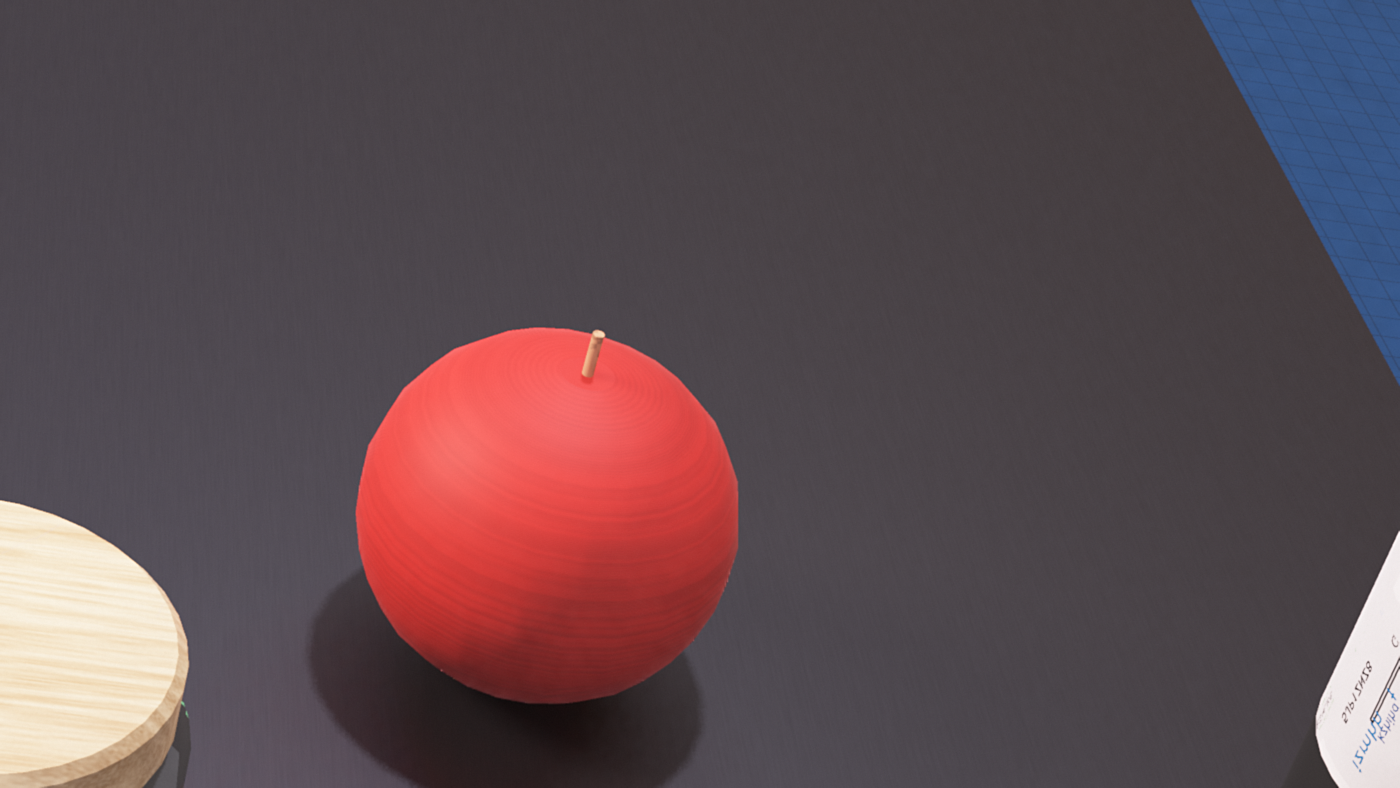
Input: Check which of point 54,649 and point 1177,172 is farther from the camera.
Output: point 1177,172
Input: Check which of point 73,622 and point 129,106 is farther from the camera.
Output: point 129,106
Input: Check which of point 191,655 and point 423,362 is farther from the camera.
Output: point 423,362
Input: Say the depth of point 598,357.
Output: 65.6 cm
